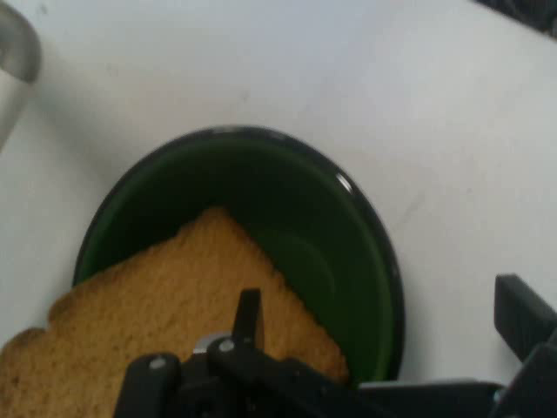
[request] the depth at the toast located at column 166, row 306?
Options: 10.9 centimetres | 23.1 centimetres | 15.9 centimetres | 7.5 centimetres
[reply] 23.1 centimetres
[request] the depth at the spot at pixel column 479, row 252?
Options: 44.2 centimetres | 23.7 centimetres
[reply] 23.7 centimetres
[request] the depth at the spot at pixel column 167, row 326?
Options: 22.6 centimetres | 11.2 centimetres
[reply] 22.6 centimetres
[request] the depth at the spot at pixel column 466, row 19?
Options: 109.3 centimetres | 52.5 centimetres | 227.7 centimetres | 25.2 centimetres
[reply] 25.2 centimetres
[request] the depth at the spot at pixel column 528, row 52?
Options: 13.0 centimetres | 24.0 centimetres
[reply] 24.0 centimetres
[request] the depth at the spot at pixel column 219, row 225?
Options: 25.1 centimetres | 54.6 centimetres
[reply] 25.1 centimetres
